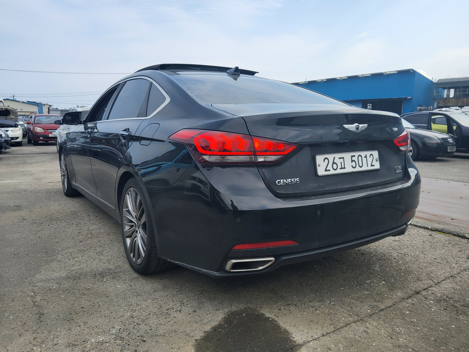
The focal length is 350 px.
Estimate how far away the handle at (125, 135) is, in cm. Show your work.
Endpoints: (119, 135), (132, 135)
Real size ≈ 8.6 cm
Apparent size = 132 − 119 = 13 px
Distance from the camera = focal length × real size / apparent size = 350 × 8.6 / 13 = 231.5 cm
